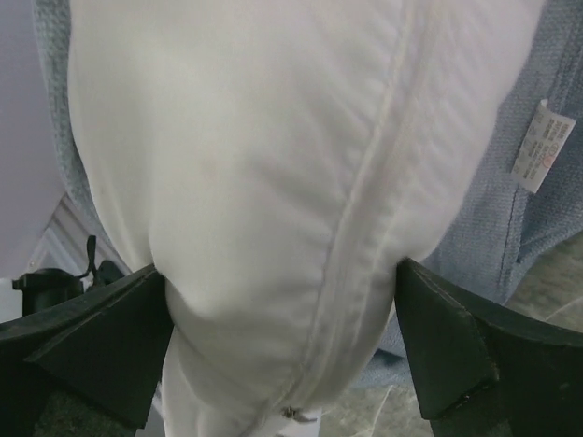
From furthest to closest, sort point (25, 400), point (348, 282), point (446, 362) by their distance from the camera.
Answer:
point (348, 282)
point (446, 362)
point (25, 400)

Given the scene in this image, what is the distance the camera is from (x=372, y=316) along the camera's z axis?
0.415 ft

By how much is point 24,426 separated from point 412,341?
0.108m

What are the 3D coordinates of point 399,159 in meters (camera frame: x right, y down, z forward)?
(0.032, -0.018, 0.108)

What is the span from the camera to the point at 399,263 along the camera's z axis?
13.6 centimetres

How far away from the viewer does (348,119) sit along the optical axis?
0.099 metres

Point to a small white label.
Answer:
(539, 146)

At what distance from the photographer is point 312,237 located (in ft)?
0.354

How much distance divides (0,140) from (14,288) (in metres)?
0.308

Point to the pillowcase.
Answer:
[516, 239]

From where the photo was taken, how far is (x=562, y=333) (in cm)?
7.4

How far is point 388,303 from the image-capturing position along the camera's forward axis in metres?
0.132

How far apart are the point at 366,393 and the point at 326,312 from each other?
0.798 ft

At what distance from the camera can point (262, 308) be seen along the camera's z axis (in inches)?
4.41

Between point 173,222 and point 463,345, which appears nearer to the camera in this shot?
point 463,345

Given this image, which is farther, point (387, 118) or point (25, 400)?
point (387, 118)

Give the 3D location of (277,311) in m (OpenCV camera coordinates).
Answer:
(-0.004, 0.029, 0.113)

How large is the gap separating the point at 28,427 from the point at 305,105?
0.304 ft

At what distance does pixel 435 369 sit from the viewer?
0.104 meters
